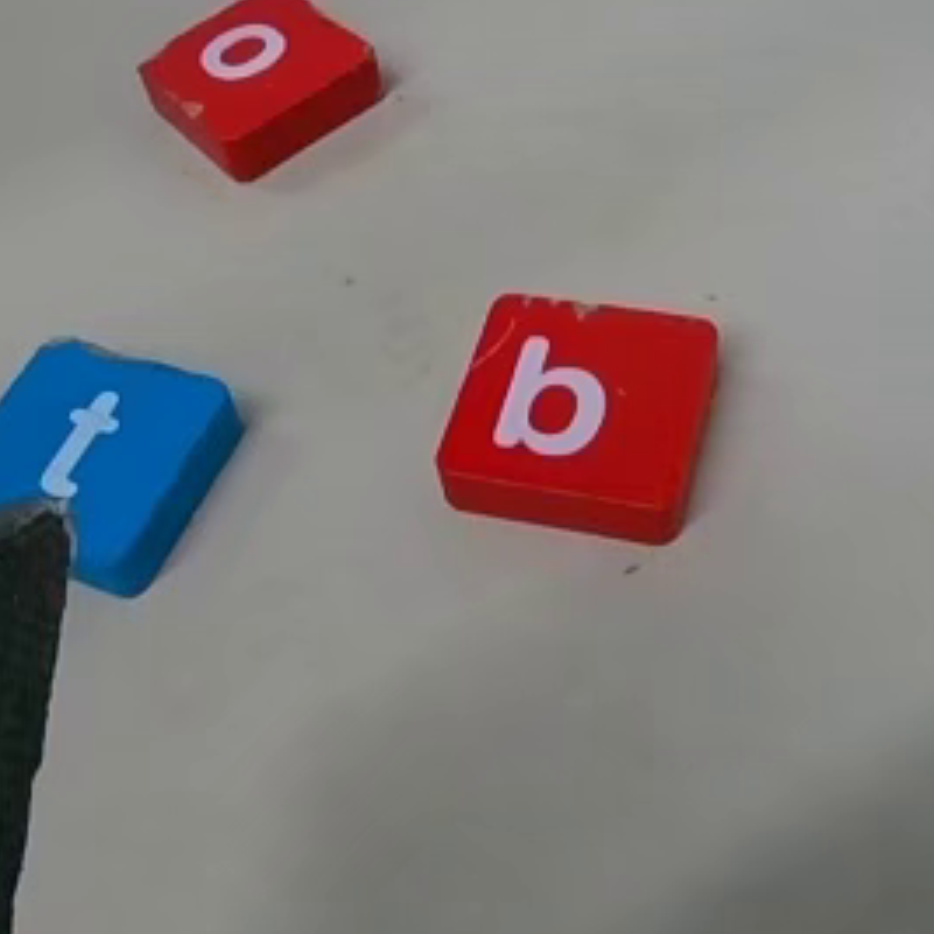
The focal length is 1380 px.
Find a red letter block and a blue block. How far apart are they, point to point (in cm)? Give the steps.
Red letter block: at (582, 407), depth ≈ 17.0 cm
Blue block: at (117, 435), depth ≈ 18.0 cm
Offset in the image plane ≈ 5.9 cm
Depth offset = 18.0 - 17.0 = 1.0 cm
Straight-line distance = √(offset in the image plane² + depth offset²) = √(5.9² + 1.0²) = 6.0 cm
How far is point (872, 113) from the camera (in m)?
0.21
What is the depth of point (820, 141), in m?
0.20
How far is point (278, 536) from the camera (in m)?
0.18
